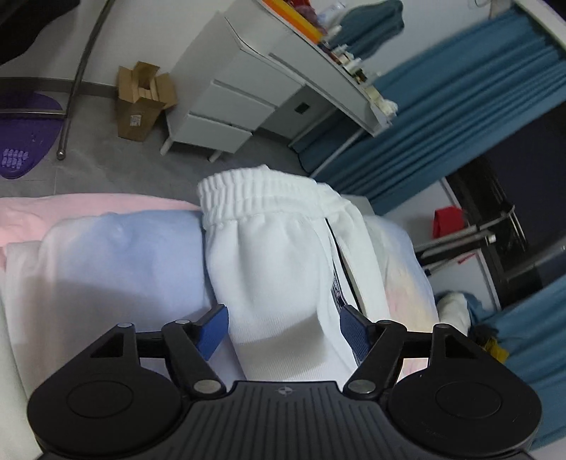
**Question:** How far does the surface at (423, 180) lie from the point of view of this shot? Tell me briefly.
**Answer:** 1.62 m, roughly.

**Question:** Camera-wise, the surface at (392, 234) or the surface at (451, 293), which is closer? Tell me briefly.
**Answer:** Closer: the surface at (392, 234)

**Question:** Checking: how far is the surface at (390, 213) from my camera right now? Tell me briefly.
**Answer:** About 1.85 m from the camera.

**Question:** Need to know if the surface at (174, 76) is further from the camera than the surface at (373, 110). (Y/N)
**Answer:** N

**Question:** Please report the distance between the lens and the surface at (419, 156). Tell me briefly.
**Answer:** Looks like 1.59 m.

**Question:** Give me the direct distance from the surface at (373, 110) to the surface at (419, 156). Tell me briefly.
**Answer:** Around 0.51 m, point to point.

